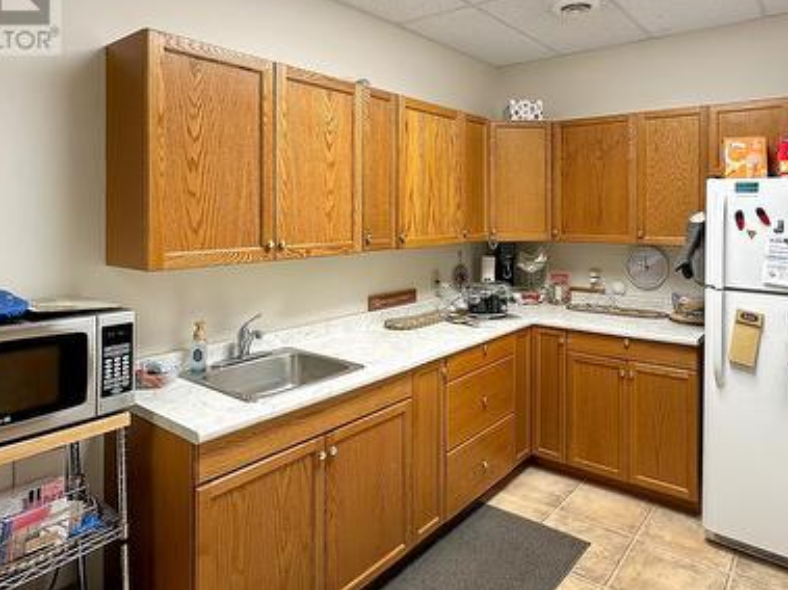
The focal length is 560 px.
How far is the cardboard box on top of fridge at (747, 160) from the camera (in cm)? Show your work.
Edge pixels: (721, 157), (768, 157)
True size: about 21.9 cm
Apparent size = 768 - 721 = 47 px
Depth = focal length * true size / apparent size = 560 * 21.9 / 47 = 260.9 cm
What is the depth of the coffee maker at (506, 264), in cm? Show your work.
Edge pixels: (505, 242), (505, 283)
True size: about 28.0 cm
Apparent size = 283 - 242 = 41 px
Depth = focal length * true size / apparent size = 560 * 28.0 / 41 = 382.4 cm
